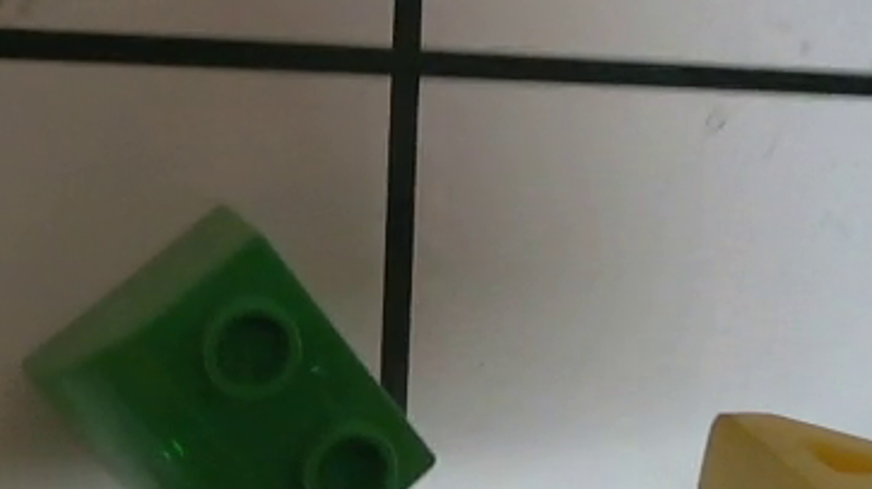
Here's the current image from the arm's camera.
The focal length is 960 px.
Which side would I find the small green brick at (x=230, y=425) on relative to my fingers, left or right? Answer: left
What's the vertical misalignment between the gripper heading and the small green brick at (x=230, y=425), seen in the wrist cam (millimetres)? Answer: 4 up
